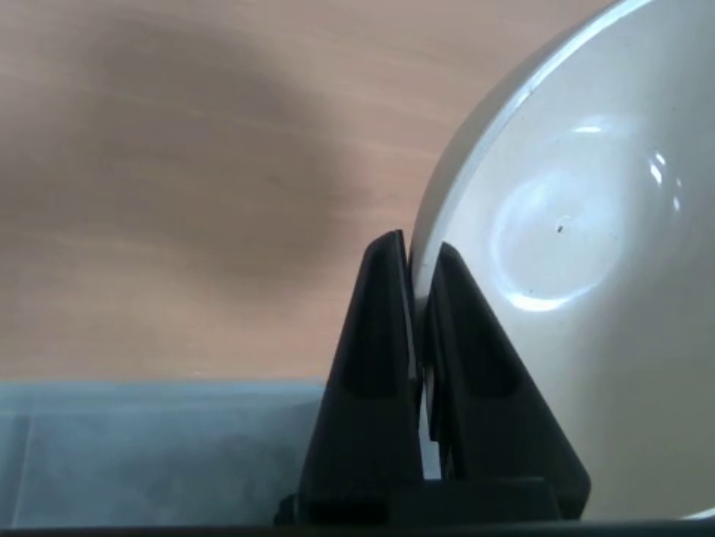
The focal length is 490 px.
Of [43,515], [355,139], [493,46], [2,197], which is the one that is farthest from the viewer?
[43,515]

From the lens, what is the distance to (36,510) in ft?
2.611

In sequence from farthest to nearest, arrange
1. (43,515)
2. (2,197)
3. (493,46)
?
(43,515) → (493,46) → (2,197)

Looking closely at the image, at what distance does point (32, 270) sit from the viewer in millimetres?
195

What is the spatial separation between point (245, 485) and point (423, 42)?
33.46 inches

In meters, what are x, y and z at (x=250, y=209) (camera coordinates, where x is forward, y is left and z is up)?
(0.241, 0.052, 0.029)

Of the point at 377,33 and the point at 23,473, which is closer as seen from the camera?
the point at 377,33

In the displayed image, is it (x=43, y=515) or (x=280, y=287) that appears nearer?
(x=280, y=287)

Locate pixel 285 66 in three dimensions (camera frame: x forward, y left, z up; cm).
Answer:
(28.3, 4.2, 11.6)

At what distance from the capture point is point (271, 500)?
3.031 ft

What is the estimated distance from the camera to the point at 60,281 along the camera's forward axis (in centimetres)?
19.8

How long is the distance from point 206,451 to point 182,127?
809 mm

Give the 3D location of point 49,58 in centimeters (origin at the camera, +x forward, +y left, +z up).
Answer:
(23.0, 14.3, 9.7)

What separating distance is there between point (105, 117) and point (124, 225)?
2.21 inches

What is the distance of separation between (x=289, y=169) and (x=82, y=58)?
0.358 ft

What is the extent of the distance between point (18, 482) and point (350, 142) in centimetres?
86.5

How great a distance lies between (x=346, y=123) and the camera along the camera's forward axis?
0.932 feet

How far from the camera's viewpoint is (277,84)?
27.6 centimetres

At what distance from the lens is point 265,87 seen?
0.892 ft

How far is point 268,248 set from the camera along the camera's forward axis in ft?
0.777

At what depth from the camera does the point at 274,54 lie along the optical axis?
283 mm

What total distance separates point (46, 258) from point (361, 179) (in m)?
0.154

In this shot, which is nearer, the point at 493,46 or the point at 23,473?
the point at 493,46
